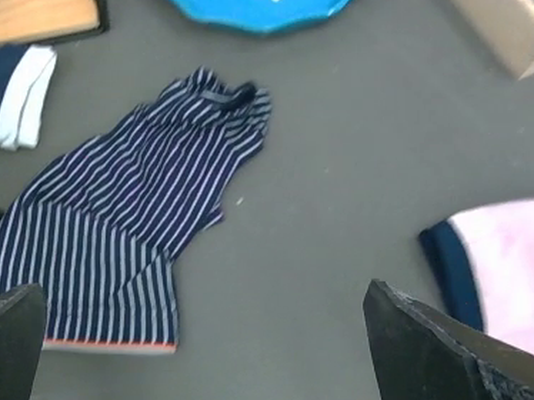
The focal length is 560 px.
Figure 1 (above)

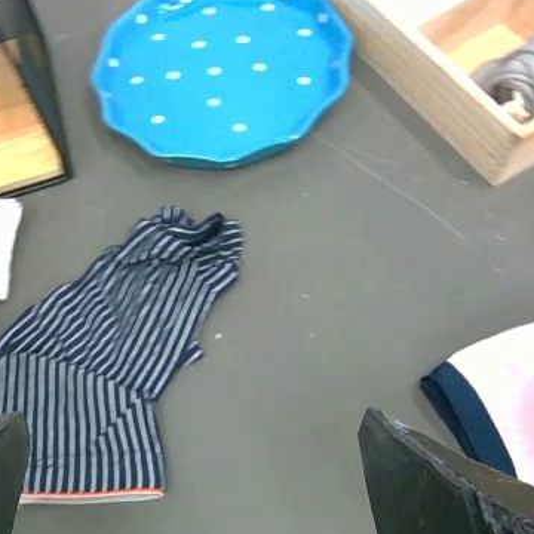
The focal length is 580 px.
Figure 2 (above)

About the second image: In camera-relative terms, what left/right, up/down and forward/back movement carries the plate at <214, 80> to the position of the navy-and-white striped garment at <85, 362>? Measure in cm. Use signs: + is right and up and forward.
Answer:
(-8.6, -21.8, -8.1)
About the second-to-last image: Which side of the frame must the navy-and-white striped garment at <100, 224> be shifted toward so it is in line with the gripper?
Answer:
right
